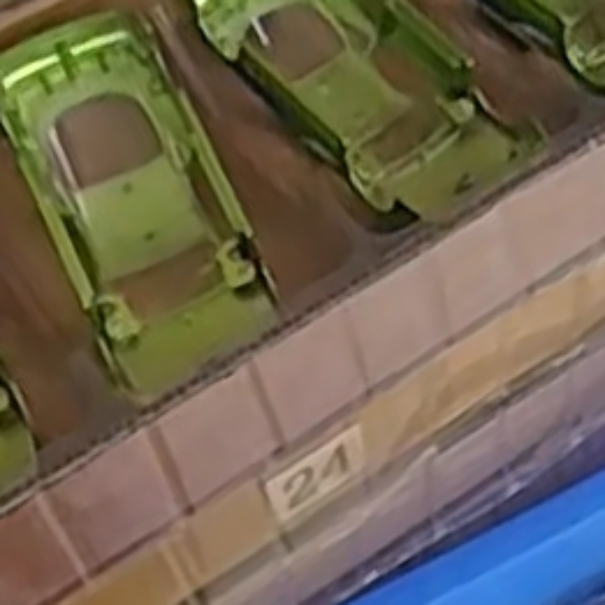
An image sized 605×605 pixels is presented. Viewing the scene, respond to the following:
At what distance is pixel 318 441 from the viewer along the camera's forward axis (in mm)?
428

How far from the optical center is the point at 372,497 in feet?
1.526

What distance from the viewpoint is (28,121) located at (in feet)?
1.528

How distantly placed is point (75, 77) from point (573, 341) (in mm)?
183

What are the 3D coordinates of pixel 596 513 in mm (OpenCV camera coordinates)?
(103, 74, 507)

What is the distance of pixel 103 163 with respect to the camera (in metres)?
0.470

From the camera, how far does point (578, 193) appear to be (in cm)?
42.3

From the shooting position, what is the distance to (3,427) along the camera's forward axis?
0.426 m

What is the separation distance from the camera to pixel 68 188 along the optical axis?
46.8 centimetres

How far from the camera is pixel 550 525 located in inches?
19.91

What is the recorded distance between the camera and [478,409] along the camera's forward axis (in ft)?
1.568

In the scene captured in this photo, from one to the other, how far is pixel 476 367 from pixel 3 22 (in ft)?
0.606

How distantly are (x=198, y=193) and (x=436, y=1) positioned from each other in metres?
0.115

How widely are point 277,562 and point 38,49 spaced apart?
175mm

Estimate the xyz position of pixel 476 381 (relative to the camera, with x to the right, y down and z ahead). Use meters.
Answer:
(0.057, 0.026, 0.478)

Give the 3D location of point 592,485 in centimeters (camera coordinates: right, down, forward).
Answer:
(10.2, 6.5, 51.3)
